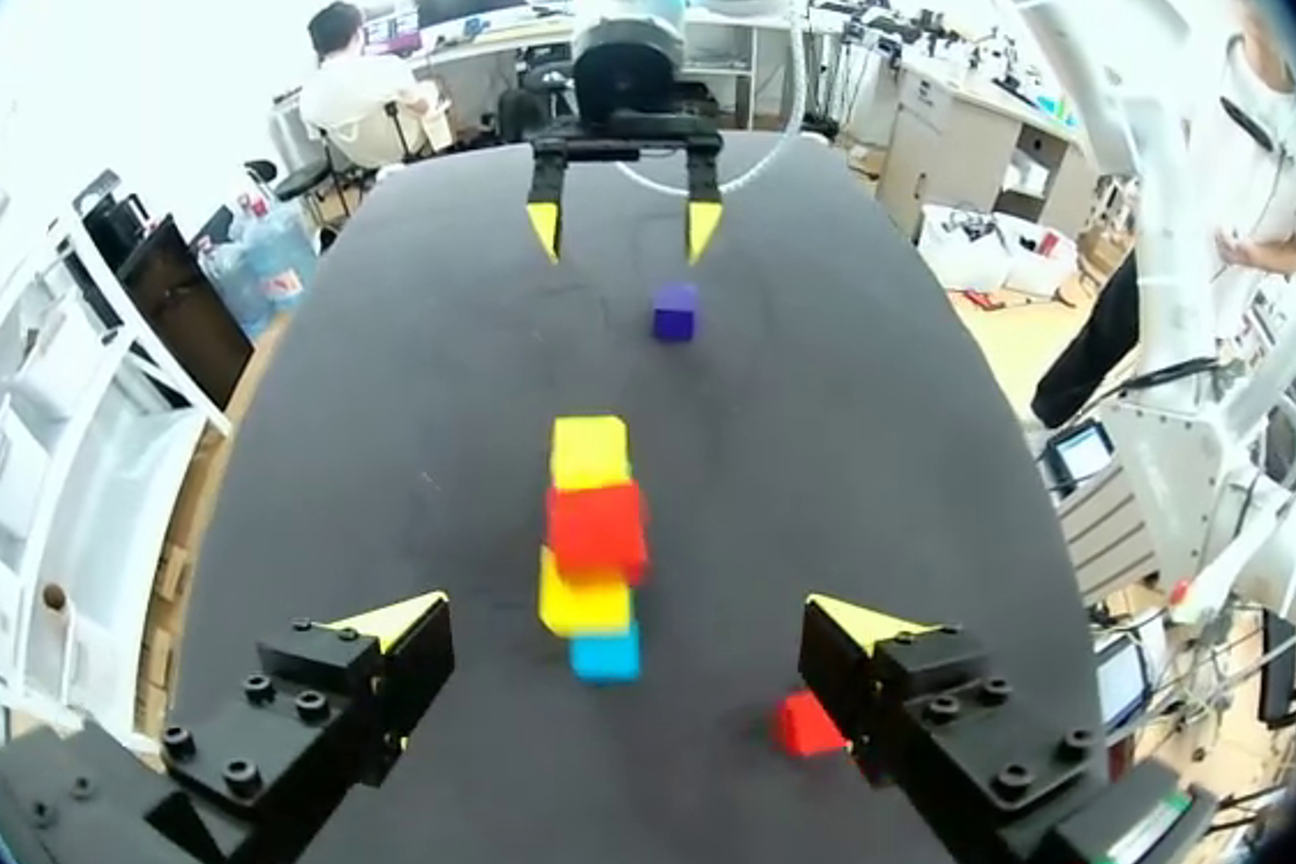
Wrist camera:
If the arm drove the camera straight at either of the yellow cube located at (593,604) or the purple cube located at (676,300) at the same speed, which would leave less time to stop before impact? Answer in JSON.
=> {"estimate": "the yellow cube"}
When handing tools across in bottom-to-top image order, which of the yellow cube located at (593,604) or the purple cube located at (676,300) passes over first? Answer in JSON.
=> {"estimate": "the yellow cube"}
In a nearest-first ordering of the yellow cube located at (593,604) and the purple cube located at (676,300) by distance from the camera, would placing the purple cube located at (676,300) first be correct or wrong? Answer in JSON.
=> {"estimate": "wrong"}
